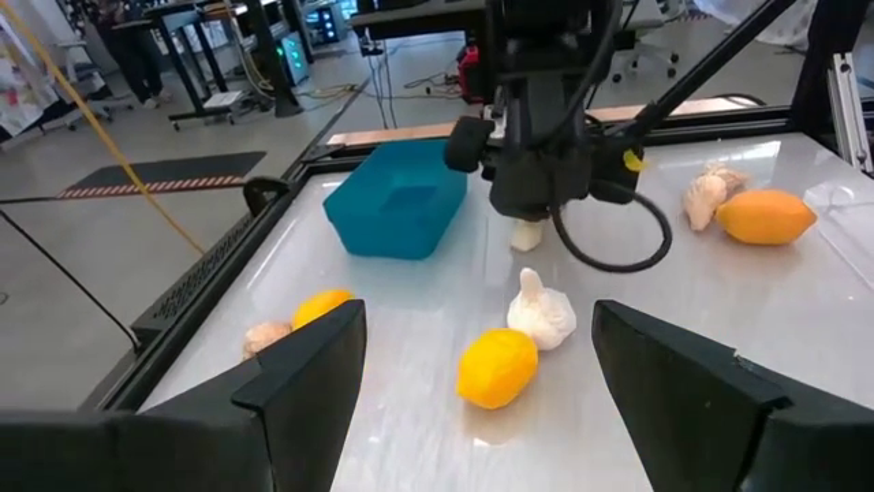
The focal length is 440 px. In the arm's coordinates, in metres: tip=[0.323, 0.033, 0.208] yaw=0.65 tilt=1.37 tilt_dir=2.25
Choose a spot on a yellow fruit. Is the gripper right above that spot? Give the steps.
Yellow fruit: pixel (499, 361)
Going straight down, the gripper lands: below the image
Error right in the image ≈ 0.007 m
Error up in the image ≈ 0.141 m
Image right, in the arm's axes = (cos(yaw), sin(yaw)) = (cos(0.65), sin(0.65)) = (0.796, 0.605)
Image up, in the arm's axes = (-sin(yaw), cos(yaw)) = (-0.605, 0.796)
Move = error right · image right + error up · image up = 0.007 · (0.796, 0.605) + 0.141 · (-0.605, 0.796) = (-0.080, 0.116) m
Goal = tip + move = (0.323, 0.033) + (-0.080, 0.116) = (0.243, 0.149) m
Length of the move = √((-0.080)² + 0.116²) = 0.141 m
Lined up (within 0.02 m)? 0.141 ≥ 0.02, so no
